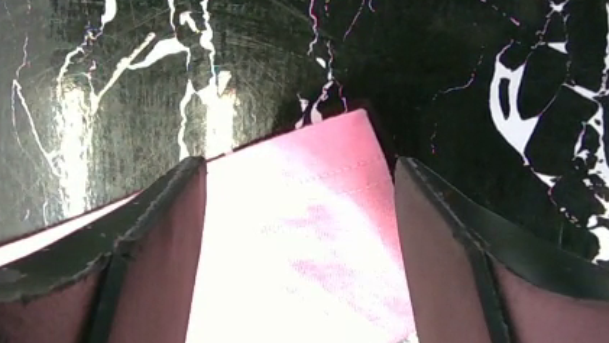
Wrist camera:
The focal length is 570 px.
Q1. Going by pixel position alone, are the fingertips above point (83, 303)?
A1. Yes.

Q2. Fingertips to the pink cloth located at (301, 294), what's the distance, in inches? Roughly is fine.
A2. 2 in.

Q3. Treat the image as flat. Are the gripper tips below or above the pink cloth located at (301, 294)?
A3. Above.

